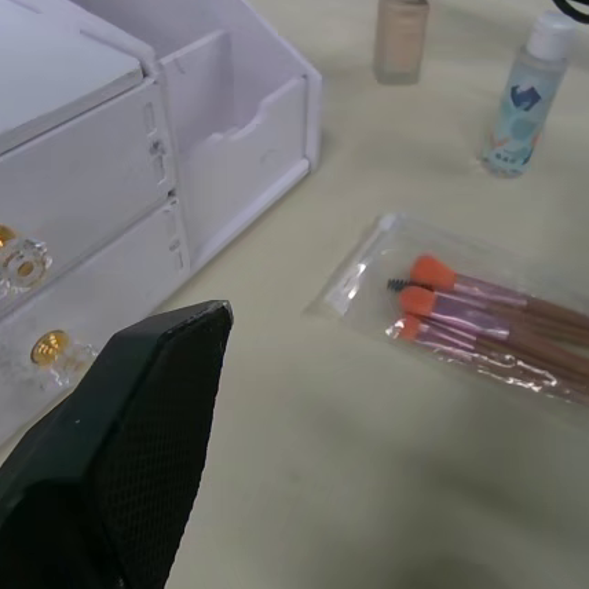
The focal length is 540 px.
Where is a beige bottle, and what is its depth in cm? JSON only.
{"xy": [402, 33], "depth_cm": 40.2}
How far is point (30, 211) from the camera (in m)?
0.175
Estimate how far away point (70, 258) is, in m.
0.198
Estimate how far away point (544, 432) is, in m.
0.239
